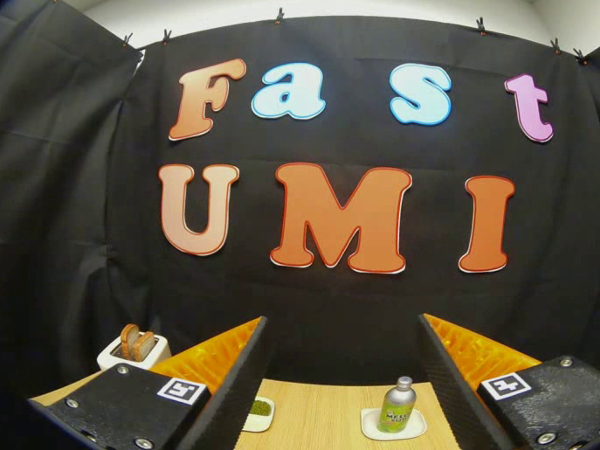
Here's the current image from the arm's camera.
> Depth of the spot at pixel x=553, y=135 from the viewer?
61.7 cm
> Distance from camera to the spot at pixel x=288, y=372: does it exceed 200 cm? Write 1 for yes and 0 for no.
0
> What's the straight distance from the spot at pixel x=386, y=262 over to the spot at pixel x=246, y=264?
39.4 cm
> Could you work out the distance between the spot at pixel x=553, y=135 and the spot at pixel x=355, y=363?
105.5 cm
> What's the distance to the spot at pixel x=257, y=68 from the camera position?
85.2 cm
> Please report the distance between the lens and the spot at pixel x=386, y=262.
73.0 cm
> Taking depth into account, what's the distance between the spot at pixel x=388, y=315 and the spot at pixel x=257, y=68?
100.2 cm
> i need the depth for the spot at pixel x=388, y=315
73.1 cm
